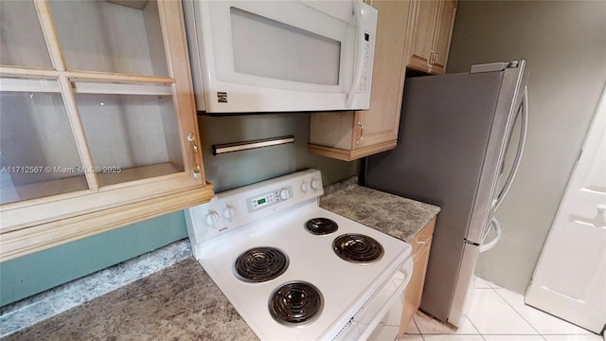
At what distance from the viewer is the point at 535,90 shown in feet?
5.04

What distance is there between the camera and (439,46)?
1551mm

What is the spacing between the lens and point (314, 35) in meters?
0.75

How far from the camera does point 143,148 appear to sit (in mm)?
681

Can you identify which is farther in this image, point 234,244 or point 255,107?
point 234,244

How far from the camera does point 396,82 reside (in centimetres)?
121

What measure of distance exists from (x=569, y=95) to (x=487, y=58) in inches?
21.1

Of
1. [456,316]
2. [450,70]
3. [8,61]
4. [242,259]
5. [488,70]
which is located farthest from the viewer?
[450,70]

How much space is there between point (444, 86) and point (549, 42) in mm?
889

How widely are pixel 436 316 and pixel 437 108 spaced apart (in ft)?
4.62

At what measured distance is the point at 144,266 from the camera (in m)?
0.82

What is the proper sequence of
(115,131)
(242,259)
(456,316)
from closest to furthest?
(115,131) → (242,259) → (456,316)

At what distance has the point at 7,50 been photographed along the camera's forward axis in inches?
17.9

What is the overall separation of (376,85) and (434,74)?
801mm

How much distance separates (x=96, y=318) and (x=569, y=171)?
254cm

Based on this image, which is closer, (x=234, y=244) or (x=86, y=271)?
(x=86, y=271)

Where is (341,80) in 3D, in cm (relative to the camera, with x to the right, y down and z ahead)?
(15, -34, 87)

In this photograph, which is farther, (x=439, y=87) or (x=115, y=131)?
(x=439, y=87)

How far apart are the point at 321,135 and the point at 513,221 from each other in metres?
1.71

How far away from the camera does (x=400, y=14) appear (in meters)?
1.08

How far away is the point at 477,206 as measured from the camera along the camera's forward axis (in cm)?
124

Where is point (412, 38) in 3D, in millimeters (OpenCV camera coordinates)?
(581, -701, 1208)

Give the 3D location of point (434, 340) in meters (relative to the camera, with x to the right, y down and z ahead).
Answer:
(0.88, 1.13, 1.52)
